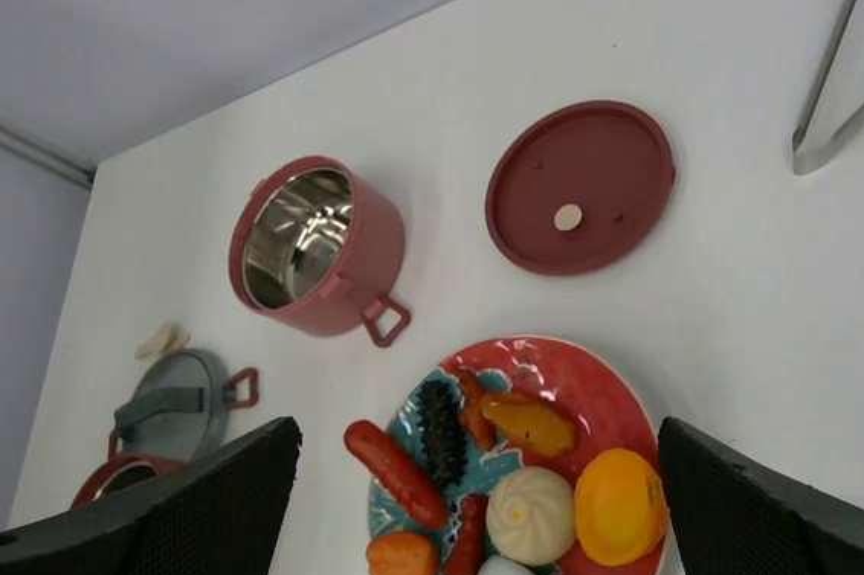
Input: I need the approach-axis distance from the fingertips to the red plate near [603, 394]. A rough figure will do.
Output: 14 cm
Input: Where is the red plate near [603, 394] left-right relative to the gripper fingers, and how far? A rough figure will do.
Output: 8 cm right
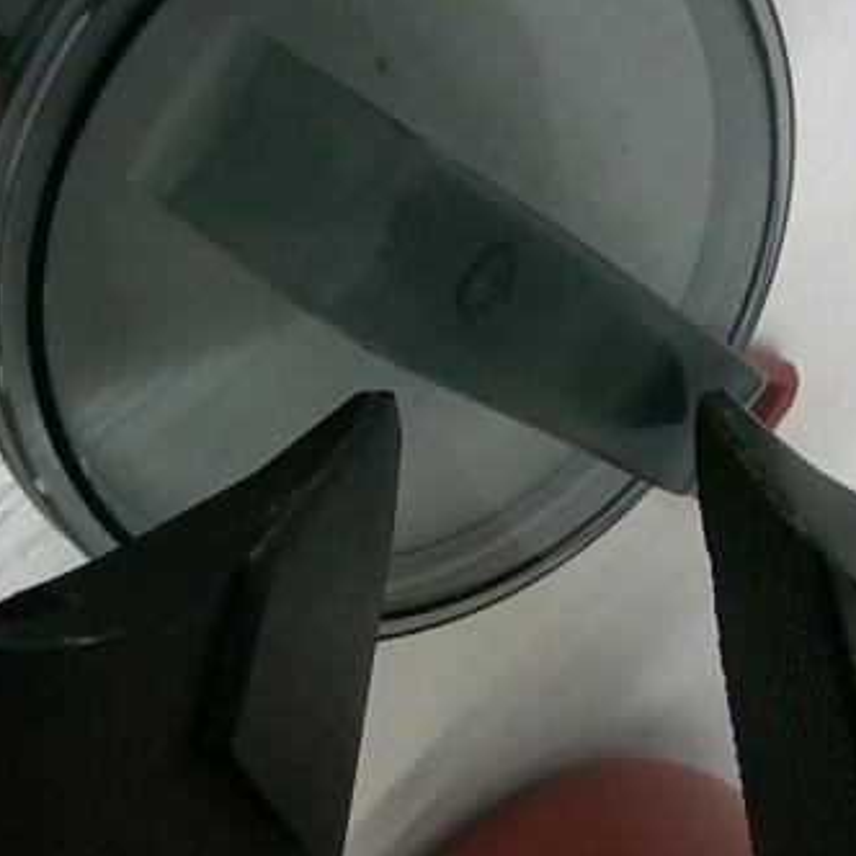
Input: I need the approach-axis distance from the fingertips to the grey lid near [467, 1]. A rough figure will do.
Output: 5 cm
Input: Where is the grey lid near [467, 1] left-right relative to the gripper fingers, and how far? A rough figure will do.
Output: 1 cm left
